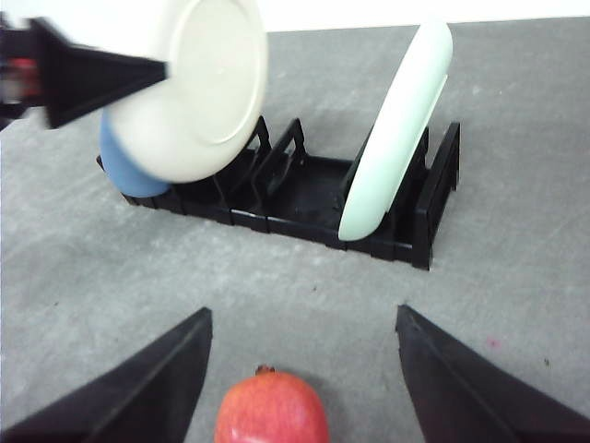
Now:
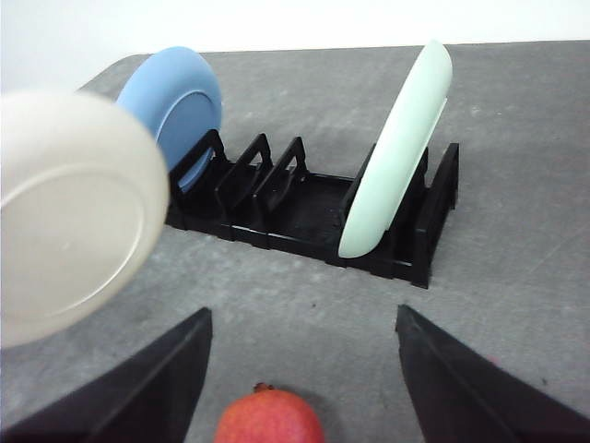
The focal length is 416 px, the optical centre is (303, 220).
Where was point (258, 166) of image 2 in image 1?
[256, 150]
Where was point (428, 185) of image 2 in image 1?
[428, 165]
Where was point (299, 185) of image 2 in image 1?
[298, 169]
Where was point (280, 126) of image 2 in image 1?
[279, 109]
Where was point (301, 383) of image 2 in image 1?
[303, 365]
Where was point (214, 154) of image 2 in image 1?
hidden
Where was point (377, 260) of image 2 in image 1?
[377, 243]
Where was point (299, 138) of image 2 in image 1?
[297, 120]
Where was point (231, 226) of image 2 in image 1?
[231, 211]
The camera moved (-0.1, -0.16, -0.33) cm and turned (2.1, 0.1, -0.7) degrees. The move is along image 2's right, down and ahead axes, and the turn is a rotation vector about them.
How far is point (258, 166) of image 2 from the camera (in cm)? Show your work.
Same point in image 1: (256, 150)
Lens distortion: small
With the camera's turn undone = (256, 150) rotated by (-2.1, -0.1, 0.7) degrees = (256, 165)
Shift in x = 256 - 258 = -2 px, too small to triangulate
Estimated depth ≈ 51.9 cm
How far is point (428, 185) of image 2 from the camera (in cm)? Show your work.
Same point in image 1: (428, 165)
Lens distortion: small
With the camera's turn undone = (428, 165) rotated by (-2.1, -0.1, 0.7) degrees = (427, 182)
Shift in y = 182 - 185 = -3 px, too small to triangulate
Estimated depth ≈ 47.2 cm
